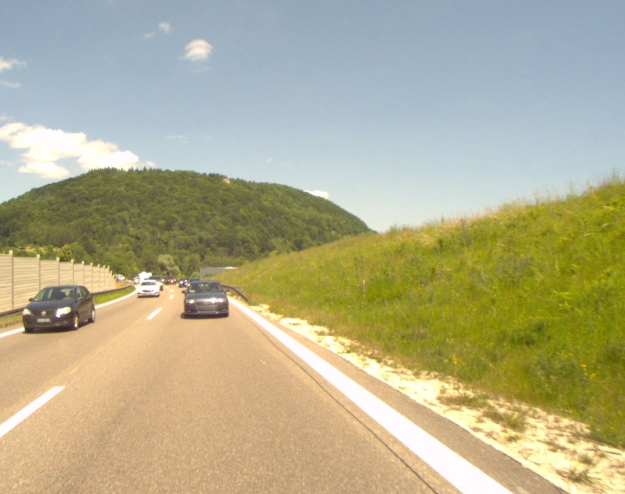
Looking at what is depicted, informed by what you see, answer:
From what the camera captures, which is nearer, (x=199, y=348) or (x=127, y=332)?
(x=199, y=348)

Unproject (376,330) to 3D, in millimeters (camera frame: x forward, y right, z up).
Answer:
(12483, 1429, -2141)

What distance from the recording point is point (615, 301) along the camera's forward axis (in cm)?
921

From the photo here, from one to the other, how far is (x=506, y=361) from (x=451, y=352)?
3.85 ft

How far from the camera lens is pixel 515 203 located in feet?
88.8

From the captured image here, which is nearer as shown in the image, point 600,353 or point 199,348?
point 600,353

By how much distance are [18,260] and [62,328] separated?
1126cm

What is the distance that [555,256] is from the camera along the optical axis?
15544 millimetres

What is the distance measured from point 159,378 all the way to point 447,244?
17.3 metres

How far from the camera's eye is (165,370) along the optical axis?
26.1 ft

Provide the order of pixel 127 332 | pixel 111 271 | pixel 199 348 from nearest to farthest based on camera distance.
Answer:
pixel 199 348, pixel 127 332, pixel 111 271

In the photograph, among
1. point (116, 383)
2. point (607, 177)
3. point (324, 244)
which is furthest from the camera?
point (324, 244)

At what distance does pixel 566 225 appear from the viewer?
62.1 feet

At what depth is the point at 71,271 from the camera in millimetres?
31176

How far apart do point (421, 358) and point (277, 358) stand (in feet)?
8.70

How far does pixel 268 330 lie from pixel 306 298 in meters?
10.2

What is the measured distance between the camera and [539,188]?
2887cm

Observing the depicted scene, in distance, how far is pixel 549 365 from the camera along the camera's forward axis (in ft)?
27.3

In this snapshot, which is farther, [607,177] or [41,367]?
[607,177]

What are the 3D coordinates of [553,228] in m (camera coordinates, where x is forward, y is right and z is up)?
(18.30, 7.68, 0.52)

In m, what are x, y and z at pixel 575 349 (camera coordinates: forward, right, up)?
(8.50, 3.95, -1.67)

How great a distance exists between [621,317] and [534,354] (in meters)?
1.45

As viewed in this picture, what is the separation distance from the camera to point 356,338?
39.2ft
